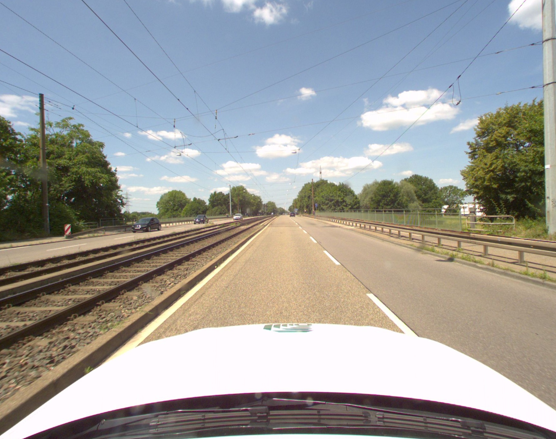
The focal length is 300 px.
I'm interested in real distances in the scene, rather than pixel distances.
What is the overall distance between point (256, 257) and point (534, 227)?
11.2m

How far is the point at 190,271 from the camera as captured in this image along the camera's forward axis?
23.4 feet

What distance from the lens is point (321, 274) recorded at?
7.17 metres

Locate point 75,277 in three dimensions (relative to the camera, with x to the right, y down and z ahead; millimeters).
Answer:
(-4902, 1374, 7365)

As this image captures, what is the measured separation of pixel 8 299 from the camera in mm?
5040

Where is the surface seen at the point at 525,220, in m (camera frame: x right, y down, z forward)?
(11.61, 0.06, 13.73)

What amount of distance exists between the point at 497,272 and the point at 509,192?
13186mm

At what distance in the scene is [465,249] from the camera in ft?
34.4

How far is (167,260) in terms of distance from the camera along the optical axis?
9.62m

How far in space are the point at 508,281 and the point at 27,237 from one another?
99.2 ft

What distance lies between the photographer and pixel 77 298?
18.0 ft

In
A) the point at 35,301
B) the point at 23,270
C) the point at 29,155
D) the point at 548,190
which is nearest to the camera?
the point at 35,301

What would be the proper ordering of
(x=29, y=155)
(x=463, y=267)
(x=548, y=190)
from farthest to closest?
(x=29, y=155) → (x=548, y=190) → (x=463, y=267)

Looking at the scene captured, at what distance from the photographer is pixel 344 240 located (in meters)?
15.4

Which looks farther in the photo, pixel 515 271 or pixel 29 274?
pixel 29 274

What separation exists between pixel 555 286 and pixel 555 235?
21.3 feet

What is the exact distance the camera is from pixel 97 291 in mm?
5929

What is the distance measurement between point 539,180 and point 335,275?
1209 centimetres

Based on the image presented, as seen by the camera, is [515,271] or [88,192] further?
[88,192]

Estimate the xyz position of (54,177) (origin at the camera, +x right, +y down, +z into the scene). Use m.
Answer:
(-20.67, -3.92, 28.00)

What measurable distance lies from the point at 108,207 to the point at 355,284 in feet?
135

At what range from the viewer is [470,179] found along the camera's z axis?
17.4 m

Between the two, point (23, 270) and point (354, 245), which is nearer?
point (23, 270)
